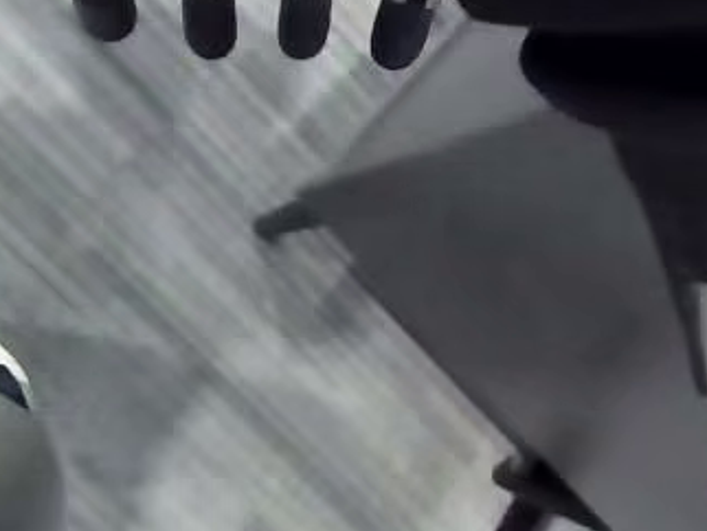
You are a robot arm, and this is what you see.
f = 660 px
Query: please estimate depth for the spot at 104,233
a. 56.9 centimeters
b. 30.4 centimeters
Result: a
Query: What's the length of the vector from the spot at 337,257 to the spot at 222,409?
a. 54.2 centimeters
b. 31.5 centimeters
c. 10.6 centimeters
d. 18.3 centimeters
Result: d
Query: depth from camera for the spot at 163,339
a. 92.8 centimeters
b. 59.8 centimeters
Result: b
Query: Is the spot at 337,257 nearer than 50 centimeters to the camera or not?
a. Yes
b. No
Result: b
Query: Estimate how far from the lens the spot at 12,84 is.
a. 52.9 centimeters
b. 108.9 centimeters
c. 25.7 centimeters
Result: a
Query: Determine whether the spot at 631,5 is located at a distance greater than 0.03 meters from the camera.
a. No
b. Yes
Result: b
